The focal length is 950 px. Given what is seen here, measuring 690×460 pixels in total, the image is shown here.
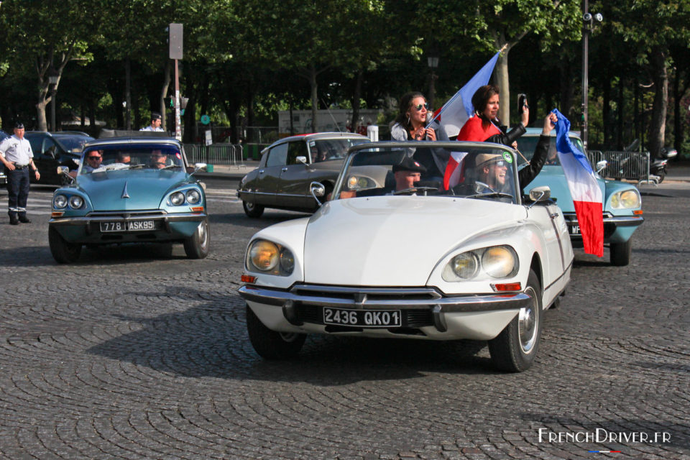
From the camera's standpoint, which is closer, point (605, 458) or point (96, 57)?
point (605, 458)

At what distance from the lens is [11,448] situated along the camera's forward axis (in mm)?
4414

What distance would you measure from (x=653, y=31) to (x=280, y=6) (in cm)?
1509

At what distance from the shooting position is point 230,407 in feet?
16.5

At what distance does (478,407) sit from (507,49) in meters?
25.3

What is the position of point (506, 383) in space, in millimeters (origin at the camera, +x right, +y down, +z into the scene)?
(934, 889, 5488)

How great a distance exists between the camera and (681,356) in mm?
6152

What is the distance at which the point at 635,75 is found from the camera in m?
45.3

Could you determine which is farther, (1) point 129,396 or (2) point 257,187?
(2) point 257,187

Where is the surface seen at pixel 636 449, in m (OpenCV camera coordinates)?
(1.31, 0.99, 4.26)

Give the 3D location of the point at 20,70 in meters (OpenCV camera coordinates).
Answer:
(-18.08, -8.91, 52.81)

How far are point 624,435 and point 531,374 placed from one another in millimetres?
1291

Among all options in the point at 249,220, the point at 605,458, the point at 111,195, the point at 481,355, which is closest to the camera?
the point at 605,458

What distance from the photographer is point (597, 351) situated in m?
6.37

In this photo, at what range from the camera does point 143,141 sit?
12.5 m

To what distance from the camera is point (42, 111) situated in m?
49.9

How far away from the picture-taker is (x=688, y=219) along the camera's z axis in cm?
1642

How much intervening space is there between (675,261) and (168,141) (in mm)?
6603

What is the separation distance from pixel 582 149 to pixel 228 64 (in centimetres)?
4247

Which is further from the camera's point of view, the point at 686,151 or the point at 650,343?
the point at 686,151

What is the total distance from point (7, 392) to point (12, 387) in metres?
0.10

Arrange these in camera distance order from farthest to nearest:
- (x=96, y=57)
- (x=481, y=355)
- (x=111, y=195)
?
(x=96, y=57), (x=111, y=195), (x=481, y=355)

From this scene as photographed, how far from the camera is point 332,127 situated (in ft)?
170
